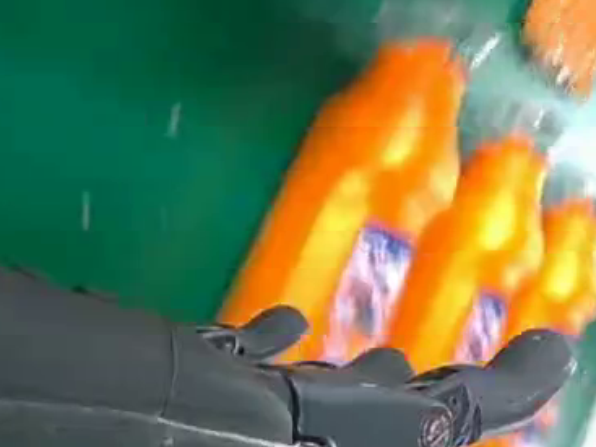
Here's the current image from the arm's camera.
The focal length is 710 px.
What's the z-distance of pixel 239,285 from the camera?
a. 17.8 cm b. 32.8 cm c. 5.3 cm d. 9.7 cm
b
Distance of pixel 533,88 from the lens?
a. 92.6 cm b. 26.4 cm c. 49.5 cm
c
between pixel 150,158 and pixel 483,101 which is further from camera
a. pixel 150,158 b. pixel 483,101
b
Which is at a greater distance from the camera, pixel 5,189 or pixel 164,166?
a. pixel 164,166 b. pixel 5,189
a
Give me the range from the camera to pixel 445,148.
a. 33.5 cm b. 16.0 cm
a
